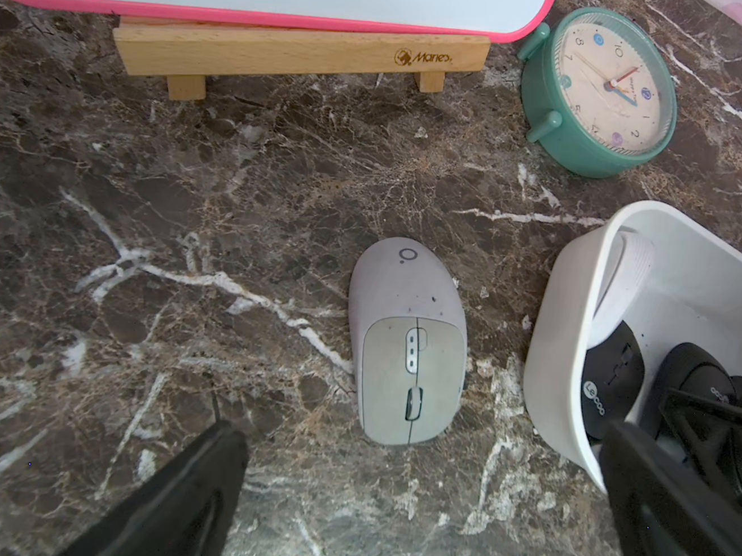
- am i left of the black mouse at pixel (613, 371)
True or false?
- true
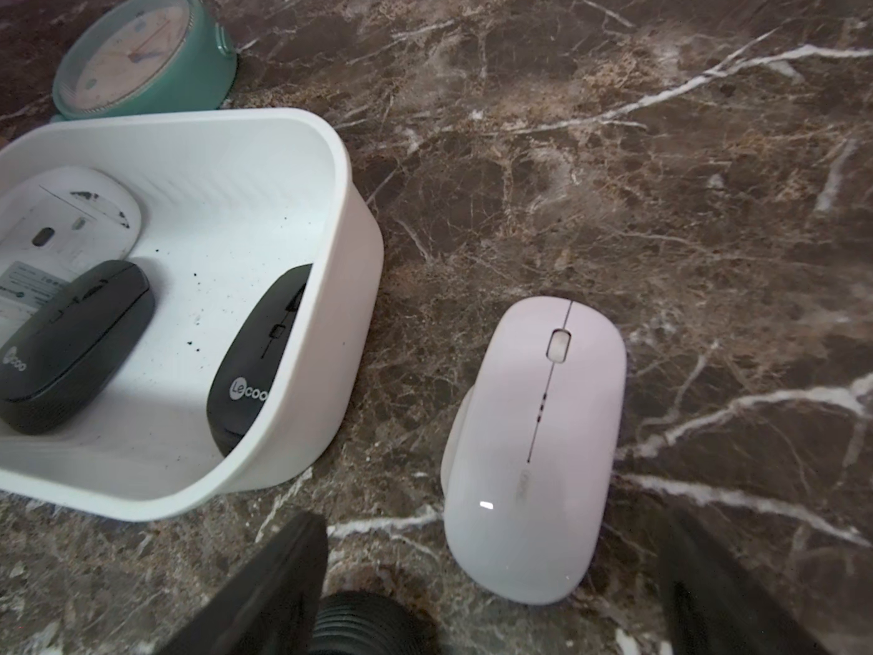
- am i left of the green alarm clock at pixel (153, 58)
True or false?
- false
